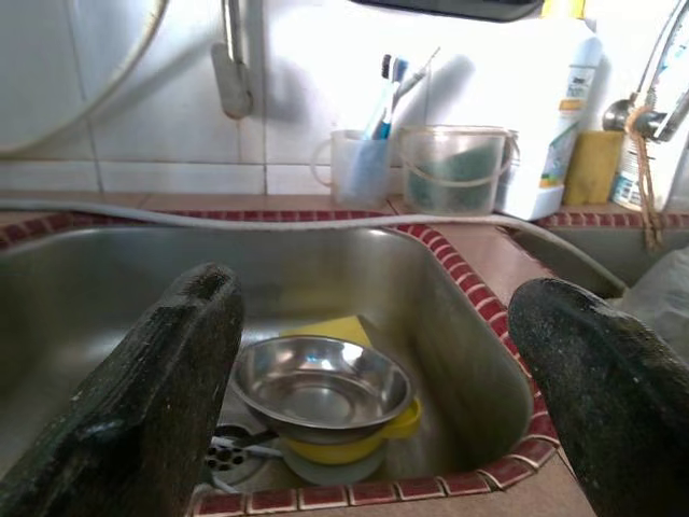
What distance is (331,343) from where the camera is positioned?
397mm

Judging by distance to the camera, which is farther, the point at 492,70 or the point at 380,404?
the point at 492,70

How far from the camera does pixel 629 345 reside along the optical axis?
69mm

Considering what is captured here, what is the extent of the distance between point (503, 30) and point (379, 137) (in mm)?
200

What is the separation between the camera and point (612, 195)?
0.582 m

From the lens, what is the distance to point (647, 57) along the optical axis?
529 millimetres

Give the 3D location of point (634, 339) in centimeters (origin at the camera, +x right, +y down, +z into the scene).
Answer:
(4.7, 1.3, 6.9)

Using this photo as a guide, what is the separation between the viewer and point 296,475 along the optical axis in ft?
1.169

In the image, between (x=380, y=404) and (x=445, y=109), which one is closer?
(x=380, y=404)

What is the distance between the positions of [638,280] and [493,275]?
0.916ft

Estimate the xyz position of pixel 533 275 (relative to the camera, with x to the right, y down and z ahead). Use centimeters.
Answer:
(15.9, 1.6, 36.7)

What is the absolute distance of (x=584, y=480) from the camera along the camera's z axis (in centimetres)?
7.7

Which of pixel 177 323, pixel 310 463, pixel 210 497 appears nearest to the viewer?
pixel 177 323

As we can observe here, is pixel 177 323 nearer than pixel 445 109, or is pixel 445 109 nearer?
pixel 177 323

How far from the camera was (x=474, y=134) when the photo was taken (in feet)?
1.408

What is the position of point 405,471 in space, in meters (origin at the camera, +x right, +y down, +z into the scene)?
(0.048, 0.173, 0.348)

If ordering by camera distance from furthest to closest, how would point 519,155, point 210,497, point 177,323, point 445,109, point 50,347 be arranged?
point 445,109 → point 519,155 → point 50,347 → point 210,497 → point 177,323

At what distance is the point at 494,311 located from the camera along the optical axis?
31.5 cm

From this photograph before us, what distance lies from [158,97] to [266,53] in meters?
0.127

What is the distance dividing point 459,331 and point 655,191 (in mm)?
374

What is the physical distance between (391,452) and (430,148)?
28.5 cm

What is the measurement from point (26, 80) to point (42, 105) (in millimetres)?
26

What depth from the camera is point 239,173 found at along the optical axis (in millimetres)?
522
